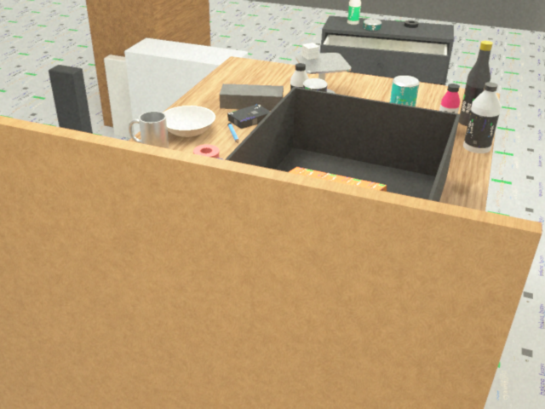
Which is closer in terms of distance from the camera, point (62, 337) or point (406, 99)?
point (62, 337)

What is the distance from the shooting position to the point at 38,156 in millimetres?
778

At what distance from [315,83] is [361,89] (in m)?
0.33

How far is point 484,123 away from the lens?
5.042 ft

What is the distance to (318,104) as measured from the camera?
149.1cm

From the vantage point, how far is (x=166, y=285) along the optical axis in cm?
82.3

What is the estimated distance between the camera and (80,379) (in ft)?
3.37

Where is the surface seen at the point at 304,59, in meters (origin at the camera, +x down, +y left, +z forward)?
(-0.440, -0.096, 1.827)

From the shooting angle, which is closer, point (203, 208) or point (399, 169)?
point (203, 208)

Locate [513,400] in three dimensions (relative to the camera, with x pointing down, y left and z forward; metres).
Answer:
(0.647, -0.795, 2.019)

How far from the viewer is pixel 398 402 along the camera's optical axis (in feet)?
2.57

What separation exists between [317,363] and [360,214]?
0.25 meters

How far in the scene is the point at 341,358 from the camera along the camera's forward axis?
2.556ft

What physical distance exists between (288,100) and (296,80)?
0.28 m

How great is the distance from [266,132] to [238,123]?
324 mm

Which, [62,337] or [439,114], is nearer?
[62,337]

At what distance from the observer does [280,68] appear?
2064 millimetres
